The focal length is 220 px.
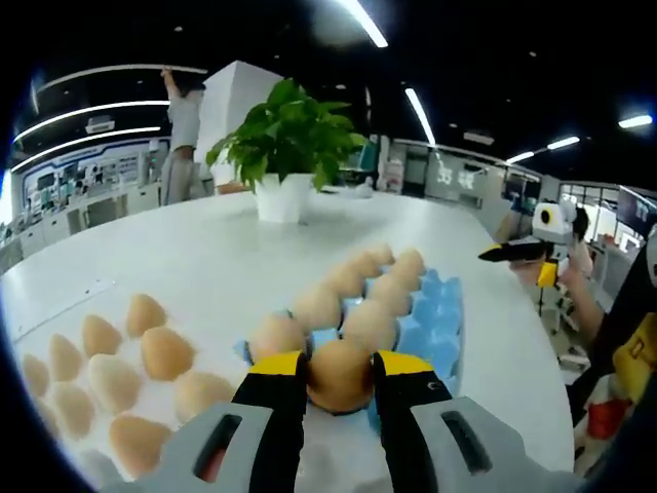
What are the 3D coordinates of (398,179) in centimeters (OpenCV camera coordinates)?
(173.3, -194.9, 560.1)

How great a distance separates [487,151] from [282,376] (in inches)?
252.57

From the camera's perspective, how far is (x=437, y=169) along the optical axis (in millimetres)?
5115

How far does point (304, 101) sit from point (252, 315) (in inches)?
17.61

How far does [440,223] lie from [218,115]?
331.2 centimetres

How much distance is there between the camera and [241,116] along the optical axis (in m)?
2.560

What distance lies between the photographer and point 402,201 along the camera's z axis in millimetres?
1156

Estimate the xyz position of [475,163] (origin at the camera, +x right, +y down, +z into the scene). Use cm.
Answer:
(369.7, -227.9, 456.2)

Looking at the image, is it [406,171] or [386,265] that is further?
[406,171]

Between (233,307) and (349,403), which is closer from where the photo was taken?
(349,403)

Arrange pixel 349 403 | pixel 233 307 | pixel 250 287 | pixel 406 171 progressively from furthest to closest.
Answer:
pixel 406 171 → pixel 250 287 → pixel 233 307 → pixel 349 403

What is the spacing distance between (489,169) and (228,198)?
605.2cm

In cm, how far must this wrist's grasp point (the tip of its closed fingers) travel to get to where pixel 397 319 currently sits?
6.4

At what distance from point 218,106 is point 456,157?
551.4cm

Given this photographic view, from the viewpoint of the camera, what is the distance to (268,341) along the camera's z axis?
0.406 feet

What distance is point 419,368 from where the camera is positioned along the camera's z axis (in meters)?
0.081

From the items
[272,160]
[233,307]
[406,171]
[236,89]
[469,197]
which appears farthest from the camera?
[406,171]

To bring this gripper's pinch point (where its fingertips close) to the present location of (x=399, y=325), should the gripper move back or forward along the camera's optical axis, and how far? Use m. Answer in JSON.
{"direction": "forward", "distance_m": 0.034}

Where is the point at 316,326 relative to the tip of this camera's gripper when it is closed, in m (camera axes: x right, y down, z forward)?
(-0.011, 0.005, 0.029)

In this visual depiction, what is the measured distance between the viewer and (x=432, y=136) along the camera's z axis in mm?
4860

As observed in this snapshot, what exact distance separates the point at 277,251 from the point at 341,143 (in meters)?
0.277

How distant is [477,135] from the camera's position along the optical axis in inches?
158.95

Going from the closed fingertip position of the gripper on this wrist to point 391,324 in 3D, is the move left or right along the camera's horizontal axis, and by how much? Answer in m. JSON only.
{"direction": "right", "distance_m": 0.044}

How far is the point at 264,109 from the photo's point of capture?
1.350ft

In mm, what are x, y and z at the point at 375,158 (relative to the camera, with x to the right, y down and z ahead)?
(307, -712, 1575)

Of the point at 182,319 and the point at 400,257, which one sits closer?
the point at 182,319

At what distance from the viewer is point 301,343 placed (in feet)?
0.429
